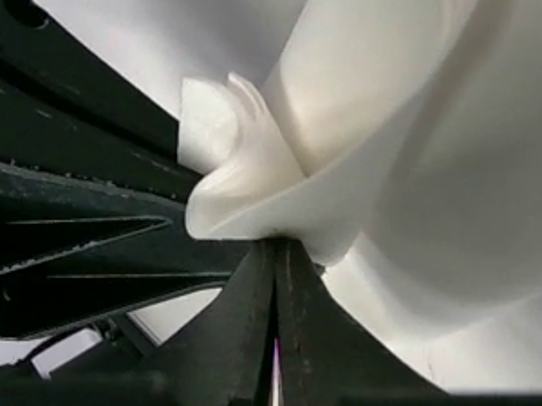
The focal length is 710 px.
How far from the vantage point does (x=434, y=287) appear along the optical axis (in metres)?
0.165

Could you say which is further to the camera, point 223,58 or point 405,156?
point 223,58

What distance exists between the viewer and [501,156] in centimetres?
12.9

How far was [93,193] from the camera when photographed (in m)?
0.143

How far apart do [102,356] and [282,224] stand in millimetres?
398

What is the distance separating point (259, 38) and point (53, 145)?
0.078m

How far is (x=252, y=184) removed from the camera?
0.149 meters

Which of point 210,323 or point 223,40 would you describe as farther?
point 223,40

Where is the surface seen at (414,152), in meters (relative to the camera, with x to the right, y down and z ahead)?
(0.029, -0.011, 0.141)

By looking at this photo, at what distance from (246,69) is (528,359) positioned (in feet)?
0.363

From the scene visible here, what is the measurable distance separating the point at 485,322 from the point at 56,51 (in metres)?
0.118

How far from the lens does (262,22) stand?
189 millimetres

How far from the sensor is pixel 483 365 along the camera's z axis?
0.599 ft

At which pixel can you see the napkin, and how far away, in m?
(533, 114), 0.120 m

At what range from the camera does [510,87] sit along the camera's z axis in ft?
0.393

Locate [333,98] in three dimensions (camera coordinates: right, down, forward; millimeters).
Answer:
(13, -22, 146)

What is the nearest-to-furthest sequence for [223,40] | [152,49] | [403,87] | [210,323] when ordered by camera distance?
[210,323], [403,87], [223,40], [152,49]

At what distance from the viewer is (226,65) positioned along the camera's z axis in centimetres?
21.6
